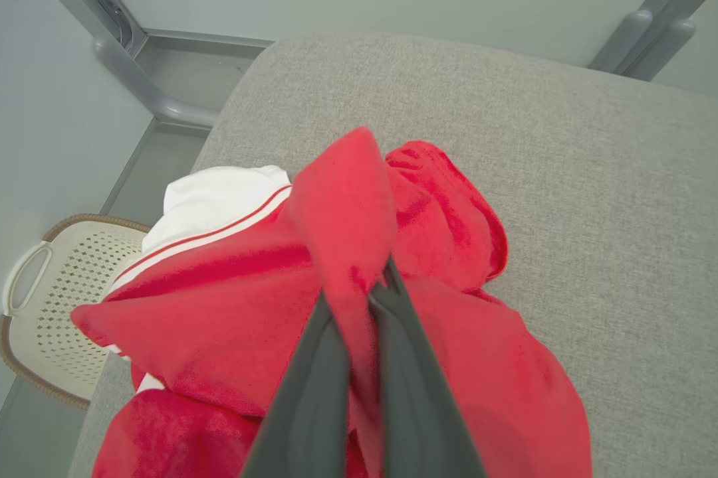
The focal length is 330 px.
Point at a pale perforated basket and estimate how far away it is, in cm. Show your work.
Pixel: (92, 243)
Opposite edges: (35, 384), (91, 214)
Apparent size = √((91 − 35)² + (384 − 214)²) = 179 px
Physical size ≈ 27.6 cm
Distance from the camera = focal length × physical size ÷ apparent size = 330 × 27.6 ÷ 179 = 50.9 cm
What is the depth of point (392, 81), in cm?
28.4
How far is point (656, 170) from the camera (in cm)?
23.9
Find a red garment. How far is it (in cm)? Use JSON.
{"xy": [204, 319], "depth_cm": 15.4}
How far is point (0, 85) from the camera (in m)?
0.378
